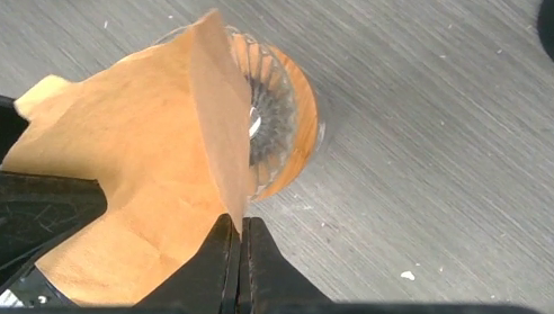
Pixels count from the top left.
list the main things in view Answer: tan paper filter, clear ribbed dripper with wooden ring, black gripper fingers, grey table
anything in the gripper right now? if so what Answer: a tan paper filter
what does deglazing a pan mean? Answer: loosening browned bits with liquid
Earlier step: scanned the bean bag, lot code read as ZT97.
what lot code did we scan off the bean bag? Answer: ZT97
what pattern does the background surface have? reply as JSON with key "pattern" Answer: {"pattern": "wood grain"}
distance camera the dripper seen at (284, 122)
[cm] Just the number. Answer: 28.9
